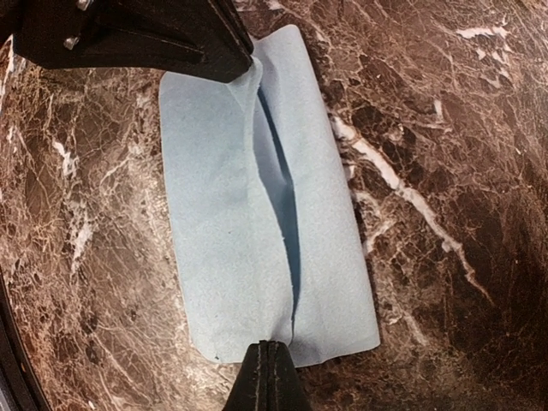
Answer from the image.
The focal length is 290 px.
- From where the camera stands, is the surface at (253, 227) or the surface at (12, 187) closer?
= surface at (253, 227)
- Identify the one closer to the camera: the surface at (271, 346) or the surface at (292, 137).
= surface at (271, 346)
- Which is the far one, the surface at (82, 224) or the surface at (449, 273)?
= surface at (82, 224)
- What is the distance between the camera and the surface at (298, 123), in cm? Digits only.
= 11.2
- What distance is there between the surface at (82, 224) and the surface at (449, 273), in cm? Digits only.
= 16.6
